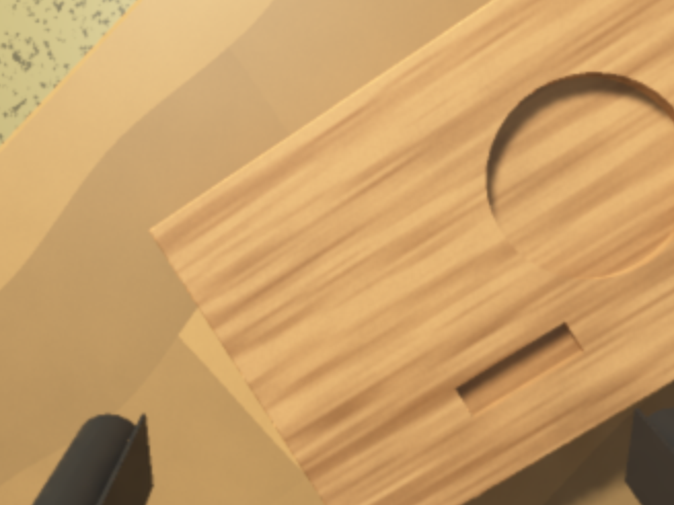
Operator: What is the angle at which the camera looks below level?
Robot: roughly 87 degrees
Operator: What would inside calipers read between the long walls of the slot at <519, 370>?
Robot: roughly 8 mm
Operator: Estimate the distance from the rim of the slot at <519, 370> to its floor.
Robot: roughly 3 mm
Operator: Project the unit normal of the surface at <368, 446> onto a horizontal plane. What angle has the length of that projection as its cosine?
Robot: roughly 90 degrees
